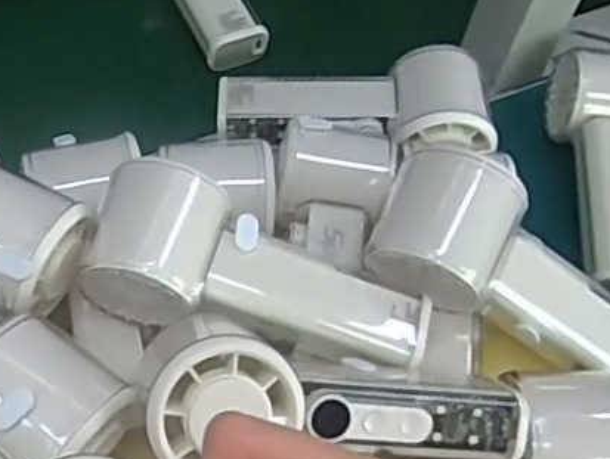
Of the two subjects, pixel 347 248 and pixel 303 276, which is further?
pixel 347 248

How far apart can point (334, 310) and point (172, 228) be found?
0.082 meters

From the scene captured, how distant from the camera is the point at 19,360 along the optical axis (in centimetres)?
30.5

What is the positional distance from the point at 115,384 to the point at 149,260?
0.169 feet

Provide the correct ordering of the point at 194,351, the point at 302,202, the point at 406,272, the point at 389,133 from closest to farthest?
the point at 194,351 → the point at 406,272 → the point at 302,202 → the point at 389,133

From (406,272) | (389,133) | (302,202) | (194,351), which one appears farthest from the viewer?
(389,133)

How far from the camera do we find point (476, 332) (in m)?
0.407

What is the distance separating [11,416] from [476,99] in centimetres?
30.9

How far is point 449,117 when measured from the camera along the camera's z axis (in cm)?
46.1

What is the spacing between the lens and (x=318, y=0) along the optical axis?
27.52 inches

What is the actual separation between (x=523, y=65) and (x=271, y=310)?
26.6cm

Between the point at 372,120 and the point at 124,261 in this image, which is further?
the point at 372,120

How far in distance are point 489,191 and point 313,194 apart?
0.091 meters

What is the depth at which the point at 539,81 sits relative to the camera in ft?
1.785

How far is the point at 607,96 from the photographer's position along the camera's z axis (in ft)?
1.688

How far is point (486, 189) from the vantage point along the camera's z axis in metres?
0.374

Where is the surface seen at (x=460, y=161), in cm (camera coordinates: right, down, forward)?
(6.7, -3.0, 37.8)

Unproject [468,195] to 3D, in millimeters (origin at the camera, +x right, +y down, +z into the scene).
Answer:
(70, -15, 371)

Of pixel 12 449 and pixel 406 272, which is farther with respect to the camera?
pixel 406 272

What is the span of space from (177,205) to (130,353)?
0.077 metres

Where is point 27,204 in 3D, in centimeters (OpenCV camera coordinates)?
(-12.0, -1.1, 35.2)

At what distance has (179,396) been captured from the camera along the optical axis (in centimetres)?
30.3

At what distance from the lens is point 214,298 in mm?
354
